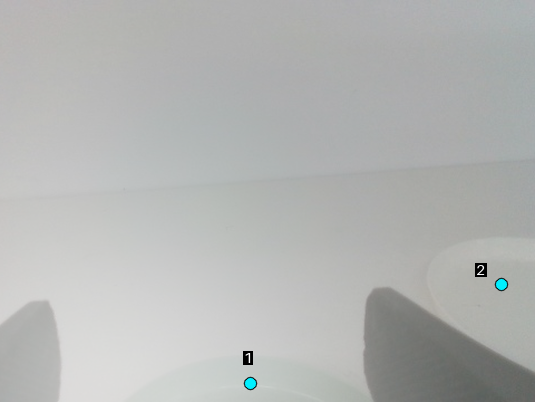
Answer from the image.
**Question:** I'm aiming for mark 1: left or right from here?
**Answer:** right

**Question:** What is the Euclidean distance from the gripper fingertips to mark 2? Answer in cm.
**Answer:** 41 centimeters

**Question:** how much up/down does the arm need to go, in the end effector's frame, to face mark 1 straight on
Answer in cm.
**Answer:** down: 17 centimeters

